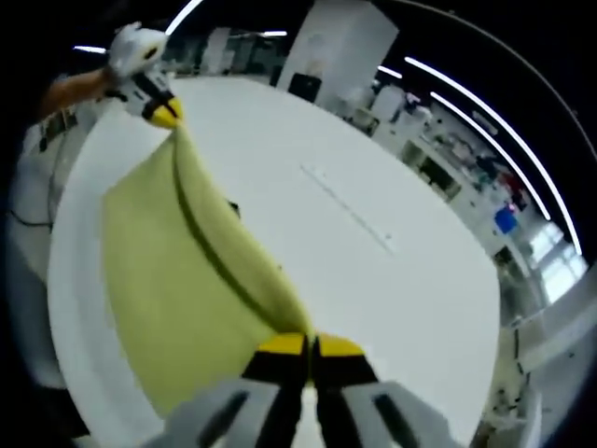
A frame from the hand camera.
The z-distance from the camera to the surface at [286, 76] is 212.4 centimeters.
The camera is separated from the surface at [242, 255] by 13.5 centimeters.
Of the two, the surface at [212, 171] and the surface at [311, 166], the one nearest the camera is the surface at [212, 171].
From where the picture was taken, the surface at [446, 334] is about 26.9 centimeters away.
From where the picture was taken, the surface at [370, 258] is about 32.1 centimeters away.
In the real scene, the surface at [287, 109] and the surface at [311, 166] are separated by 52.5 centimeters, point to point.
